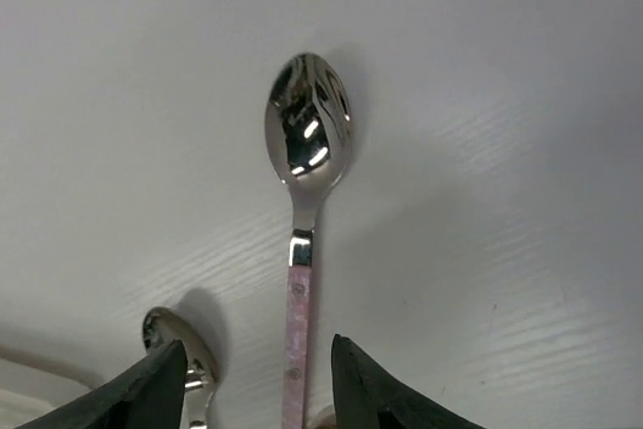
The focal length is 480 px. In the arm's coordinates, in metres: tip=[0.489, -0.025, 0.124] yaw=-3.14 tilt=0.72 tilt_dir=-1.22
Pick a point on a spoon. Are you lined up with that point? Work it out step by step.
Spoon: pixel (306, 115)
Going straight down, the gripper lands at: (323, 282)
Error right in the picture ≈ -0.003 m
Error up in the picture ≈ 0.078 m
Picture right, in the arm's axes = (cos(yaw), sin(yaw)) = (cos(-3.14), sin(-3.14)) = (-1.000, -0.002)
Picture up, in the arm's axes = (-sin(yaw), cos(yaw)) = (0.002, -1.000)
Move = error right · picture right + error up · picture up = -0.003 · (-1.000, -0.002) + 0.078 · (0.002, -1.000) = (0.003, -0.078) m
New position = tip + move = (0.489, -0.025) + (0.003, -0.078) = (0.492, -0.103) m
Distance to move = √(0.003² + (-0.078)²) = 0.078 m
Lined up (within 0.02 m)? 0.078 ≥ 0.02, so no
